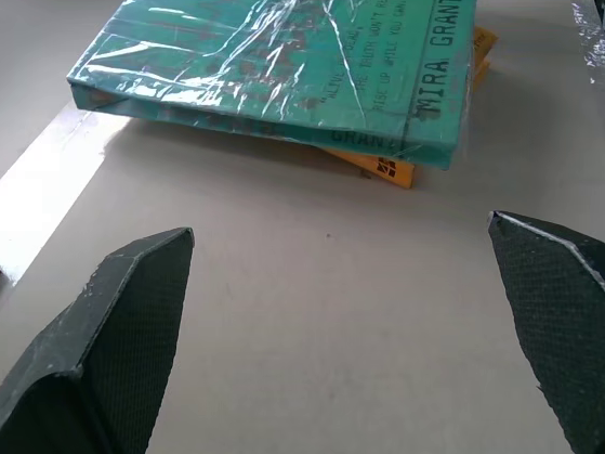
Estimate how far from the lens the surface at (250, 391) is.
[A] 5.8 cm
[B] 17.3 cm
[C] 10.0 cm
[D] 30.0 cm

B

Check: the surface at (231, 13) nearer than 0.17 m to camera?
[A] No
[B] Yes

A

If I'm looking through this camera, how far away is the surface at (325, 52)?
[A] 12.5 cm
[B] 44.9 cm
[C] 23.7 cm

C

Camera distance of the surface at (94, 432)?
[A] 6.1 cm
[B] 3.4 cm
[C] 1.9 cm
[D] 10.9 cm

A

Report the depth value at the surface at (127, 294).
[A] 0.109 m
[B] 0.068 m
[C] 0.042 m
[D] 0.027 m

B

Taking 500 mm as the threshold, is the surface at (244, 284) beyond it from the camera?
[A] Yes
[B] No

B

